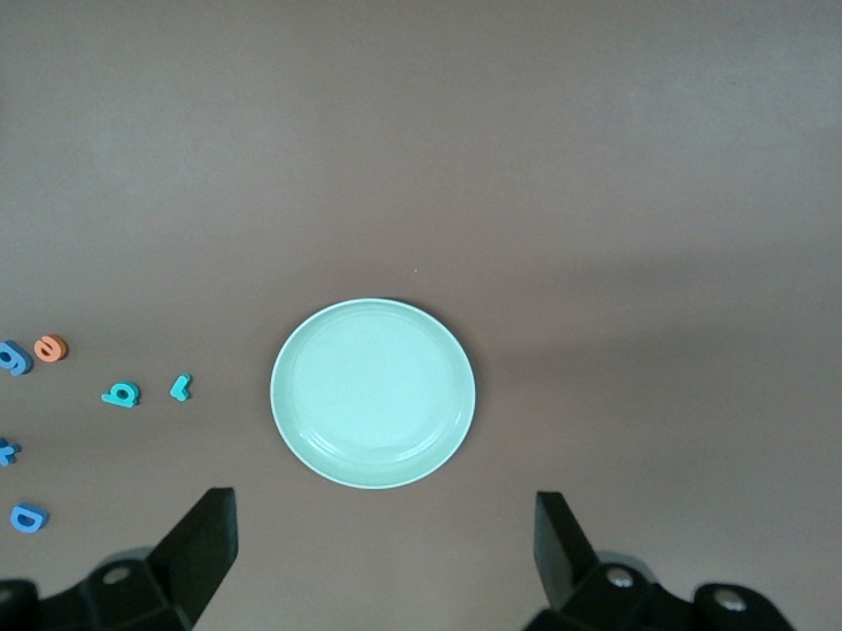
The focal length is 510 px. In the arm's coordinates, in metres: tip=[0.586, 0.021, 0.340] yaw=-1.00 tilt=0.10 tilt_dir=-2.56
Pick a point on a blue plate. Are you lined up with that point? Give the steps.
Blue plate: pixel (372, 387)
Spot straight below the gripper: (408, 309)
Error right in the picture ~ -0.039 m
Error up in the picture ~ -0.084 m
Picture right, in the arm's axes = (cos(yaw), sin(yaw)) = (cos(-1.00), sin(-1.00)) = (0.540, -0.841)
Picture up, in the arm's axes = (-sin(yaw), cos(yaw)) = (0.841, 0.540)
Move = error right * picture right + error up * picture up = -0.039 * (0.540, -0.841) + (-0.084) * (0.841, 0.540) = (-0.092, -0.013) m
Goal = tip + move = (0.586, 0.021) + (-0.092, -0.013) = (0.494, 0.008) m
Distance to move = sqrt((-0.092)**2 + (-0.013)**2) = 0.093 m
Lined up (within 0.02 m)? 0.093 >= 0.02, so no
